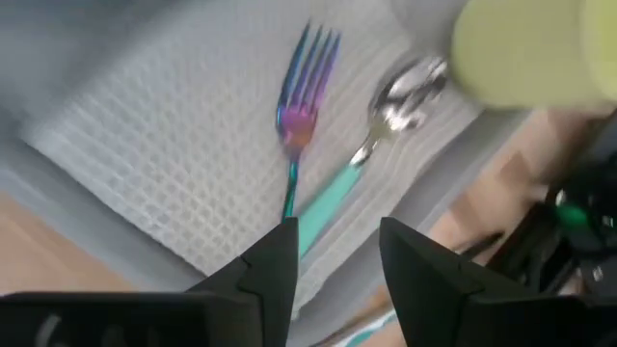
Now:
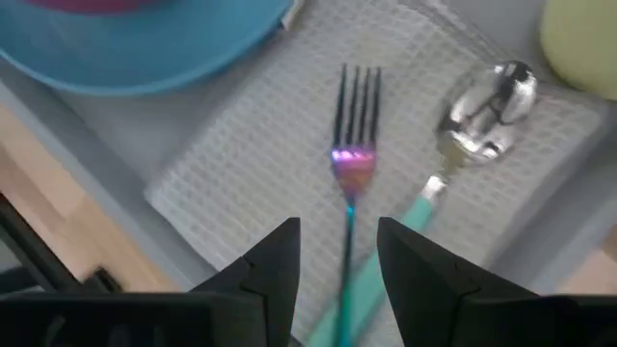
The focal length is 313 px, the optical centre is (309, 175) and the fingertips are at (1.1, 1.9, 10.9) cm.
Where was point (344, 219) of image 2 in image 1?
[284, 178]
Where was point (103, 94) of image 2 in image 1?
out of view
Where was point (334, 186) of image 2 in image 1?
[277, 144]
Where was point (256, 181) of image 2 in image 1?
[192, 129]
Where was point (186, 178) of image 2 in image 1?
[99, 118]
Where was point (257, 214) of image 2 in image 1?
[193, 167]
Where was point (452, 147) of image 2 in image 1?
[382, 120]
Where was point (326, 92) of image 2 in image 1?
[280, 41]
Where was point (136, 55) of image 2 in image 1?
out of view
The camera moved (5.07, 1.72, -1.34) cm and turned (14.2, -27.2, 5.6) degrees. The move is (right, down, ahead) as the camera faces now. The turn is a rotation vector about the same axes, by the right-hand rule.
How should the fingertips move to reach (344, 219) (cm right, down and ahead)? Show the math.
In image 1: (284, 178)
Lens distortion: small
Without the rotation = (284, 178) rotated by (-14.2, 27.2, -5.6) degrees = (447, 257)
Disparity in x = 447 - 344 = 103 px
Pixels from centre = 447 - 309 = 138 px
Depth = (focal length · move right - pixels from centre · move ahead) / disparity = (313 · 5.07 - 138 · (-1.34)) / 103 = (1586.91 - (-184.92)) / 103 = 1771.83 / 103 = 17.2 cm
Right of the camera = (x - centre x) · depth / focal length = (344 - 309) · 17.2 / 313 = 1.9 cm
Down from the camera = (y - centre y) · depth / focal length = (219 - 175) · 17.2 / 313 = 2.4 cm
From the fingertips = (right, down, depth) - fingertips = (1.9, 2.4, 17.2) - (1.1, 1.9, 10.9) = (0.8, 0.5, 6.3) cm
Is that point where the fingertips would close? no
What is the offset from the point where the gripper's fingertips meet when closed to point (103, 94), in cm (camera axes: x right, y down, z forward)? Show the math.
In image 1: out of view, so can't triangulate
Depth by eye ≈ 17.7 cm
Right of the camera ≈ -11.8 cm
Down from the camera ≈ -4.6 cm
From the fingertips = (right, down, depth) - fingertips = (-11.8, -4.6, 17.7) - (1.1, 1.9, 10.9) = (-12.9, -6.5, 6.8) cm
Is that point where the fingertips would close? no
